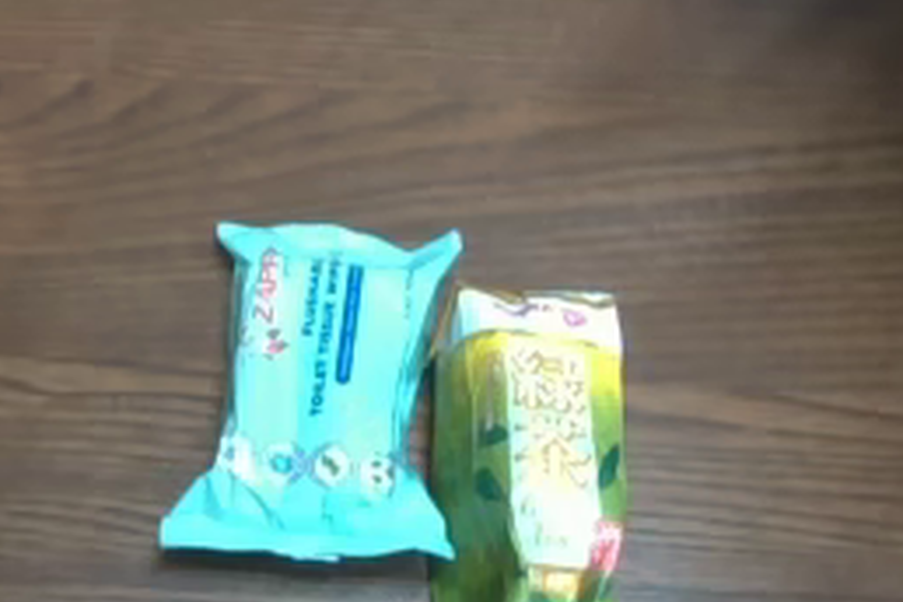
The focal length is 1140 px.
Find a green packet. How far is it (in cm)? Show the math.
Pixel: (533, 484)
Edge pixels: (449, 526), (621, 526)
Size in the image = 621 - 449 = 172 px
True size ≈ 5.1 cm
Depth = focal length * true size / size in the image = 1140 * 5.1 / 172 = 33.8 cm
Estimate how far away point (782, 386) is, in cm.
39.2
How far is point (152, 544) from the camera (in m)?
0.361
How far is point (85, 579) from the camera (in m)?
0.355
